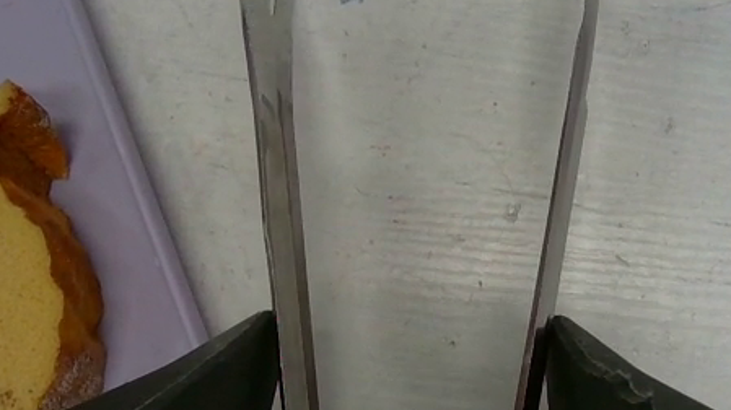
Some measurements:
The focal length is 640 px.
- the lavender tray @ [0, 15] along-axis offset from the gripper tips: 0.099 m
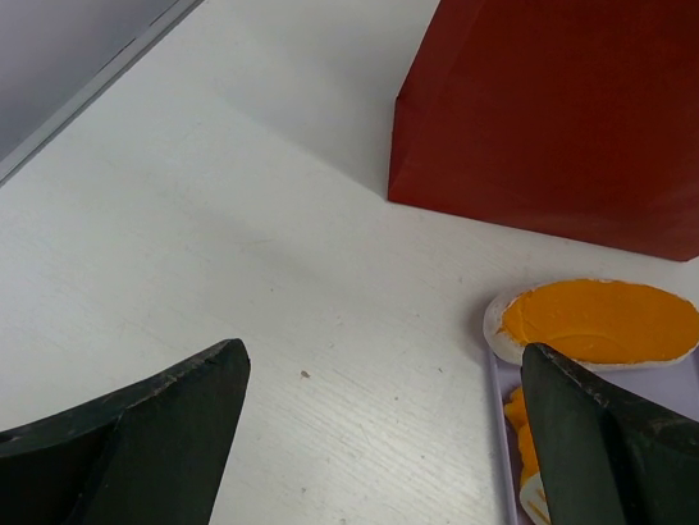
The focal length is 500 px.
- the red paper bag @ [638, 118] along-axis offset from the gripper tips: 0.209 m
